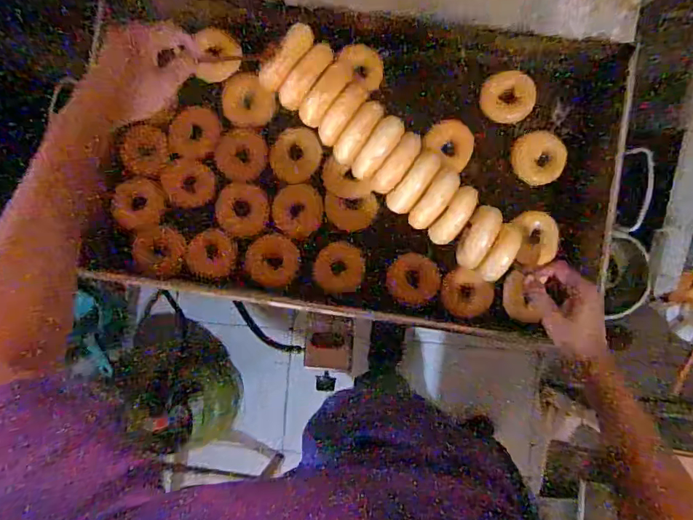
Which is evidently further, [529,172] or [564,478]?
[529,172]

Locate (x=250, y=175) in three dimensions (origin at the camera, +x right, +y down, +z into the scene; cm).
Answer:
(-17.4, -15.4, 89.8)

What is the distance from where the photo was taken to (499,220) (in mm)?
635

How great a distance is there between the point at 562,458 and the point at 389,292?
38.0 cm

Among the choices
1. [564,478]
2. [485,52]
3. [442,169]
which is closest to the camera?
[442,169]

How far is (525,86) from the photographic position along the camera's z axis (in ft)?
2.653

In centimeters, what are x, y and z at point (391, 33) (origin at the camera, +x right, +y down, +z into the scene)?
(7.6, -38.1, 82.6)

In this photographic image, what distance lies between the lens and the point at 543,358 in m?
0.784

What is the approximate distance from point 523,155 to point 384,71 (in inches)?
11.05

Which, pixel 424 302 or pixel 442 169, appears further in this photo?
pixel 424 302

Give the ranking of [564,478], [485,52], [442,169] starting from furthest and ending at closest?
[485,52], [564,478], [442,169]

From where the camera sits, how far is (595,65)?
760 millimetres

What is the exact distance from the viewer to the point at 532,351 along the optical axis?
0.795 m

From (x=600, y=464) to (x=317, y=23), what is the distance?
835 millimetres

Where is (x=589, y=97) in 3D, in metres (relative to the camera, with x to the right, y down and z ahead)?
(0.389, -0.260, 0.777)

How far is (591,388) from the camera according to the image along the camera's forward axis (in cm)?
73.6

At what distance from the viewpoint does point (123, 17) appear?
77.0 centimetres

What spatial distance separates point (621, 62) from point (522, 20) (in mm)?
163

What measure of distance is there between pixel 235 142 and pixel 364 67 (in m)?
0.264

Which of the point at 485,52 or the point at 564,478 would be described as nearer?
the point at 564,478

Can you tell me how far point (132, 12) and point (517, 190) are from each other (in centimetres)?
68.8

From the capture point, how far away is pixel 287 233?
2.808 ft

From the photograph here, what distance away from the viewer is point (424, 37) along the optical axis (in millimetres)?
815
